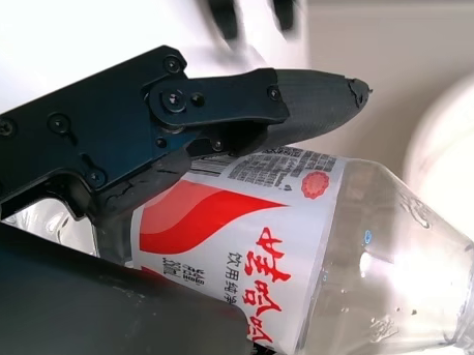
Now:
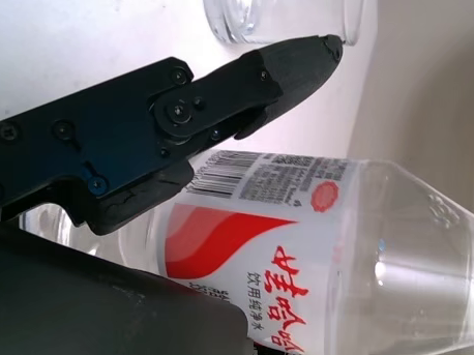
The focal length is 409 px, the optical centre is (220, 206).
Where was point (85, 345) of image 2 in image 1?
on the gripper
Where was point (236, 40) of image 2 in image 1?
hidden
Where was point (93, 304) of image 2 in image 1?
on the gripper
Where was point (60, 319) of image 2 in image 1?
on the gripper
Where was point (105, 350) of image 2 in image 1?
on the gripper
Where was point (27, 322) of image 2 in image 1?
on the gripper
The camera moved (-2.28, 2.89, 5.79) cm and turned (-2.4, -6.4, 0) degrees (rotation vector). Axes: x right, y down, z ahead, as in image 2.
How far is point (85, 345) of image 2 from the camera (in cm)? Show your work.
Match in image 1: it moves with the camera, so can't triangulate
Depth by eye ~ 6.1 cm
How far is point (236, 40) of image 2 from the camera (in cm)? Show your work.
Match in image 1: hidden, so can't triangulate
Depth by eye ~ 22.9 cm
